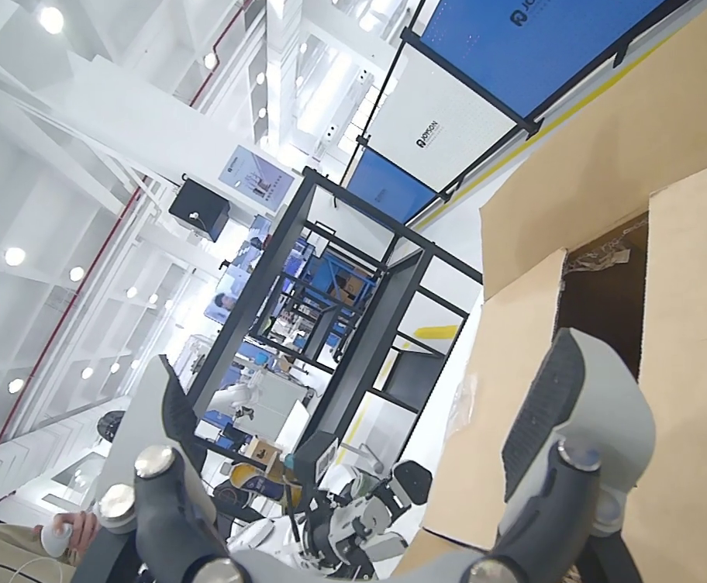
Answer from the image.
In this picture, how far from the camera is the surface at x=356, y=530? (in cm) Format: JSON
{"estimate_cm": 38.7}
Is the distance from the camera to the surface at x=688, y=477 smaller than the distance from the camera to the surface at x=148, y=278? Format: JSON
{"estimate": true}
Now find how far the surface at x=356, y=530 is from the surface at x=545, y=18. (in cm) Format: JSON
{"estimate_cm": 268.7}
